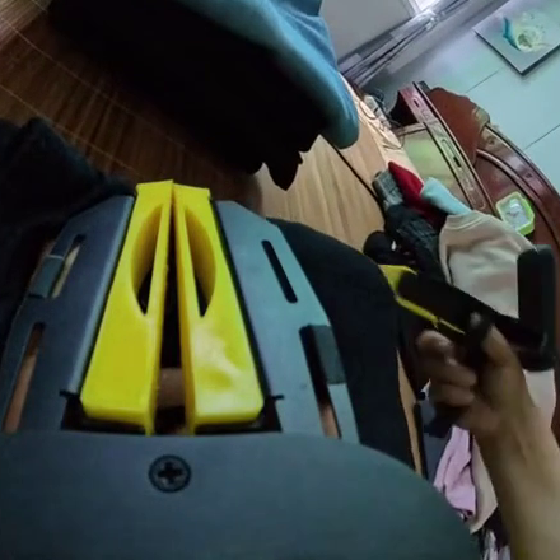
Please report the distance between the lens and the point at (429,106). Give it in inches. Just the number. 80.9
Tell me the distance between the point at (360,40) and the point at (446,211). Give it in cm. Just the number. 203.2
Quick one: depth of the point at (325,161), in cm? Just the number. 68.9
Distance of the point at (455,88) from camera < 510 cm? yes
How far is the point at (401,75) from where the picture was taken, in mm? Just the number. 2435
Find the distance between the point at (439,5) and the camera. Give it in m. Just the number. 2.032
